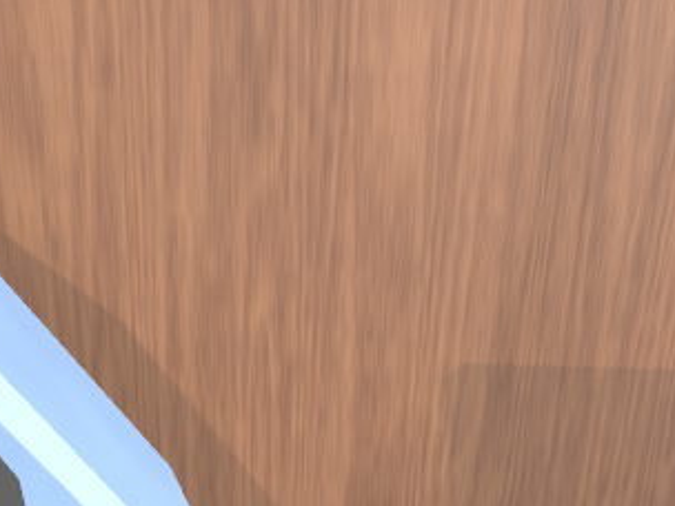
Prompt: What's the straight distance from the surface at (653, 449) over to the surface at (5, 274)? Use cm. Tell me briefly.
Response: Approximately 19.3 centimetres.

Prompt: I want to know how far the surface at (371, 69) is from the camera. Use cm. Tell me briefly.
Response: Depth: 23.9 centimetres.

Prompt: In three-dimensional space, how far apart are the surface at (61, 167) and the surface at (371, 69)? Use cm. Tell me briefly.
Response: 7.1 centimetres

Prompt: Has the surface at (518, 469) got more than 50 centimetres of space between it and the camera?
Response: No

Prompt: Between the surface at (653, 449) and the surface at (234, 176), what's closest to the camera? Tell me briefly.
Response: The surface at (234, 176), by the look of it.

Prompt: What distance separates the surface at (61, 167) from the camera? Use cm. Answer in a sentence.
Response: Its depth is about 21.8 centimetres.

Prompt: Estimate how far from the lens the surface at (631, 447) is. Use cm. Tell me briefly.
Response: 30.9 centimetres or so.

